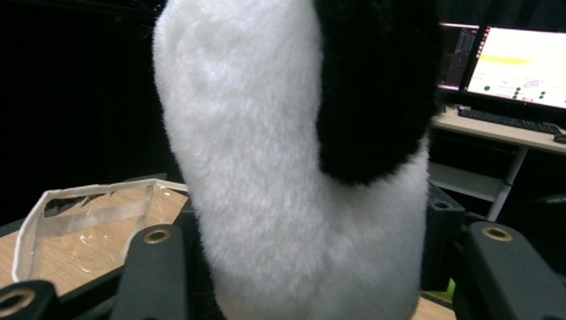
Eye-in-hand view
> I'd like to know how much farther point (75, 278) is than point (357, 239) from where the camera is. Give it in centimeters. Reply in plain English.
Point (75, 278) is farther by 39 centimetres.
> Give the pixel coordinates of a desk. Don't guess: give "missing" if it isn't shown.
(501, 127)
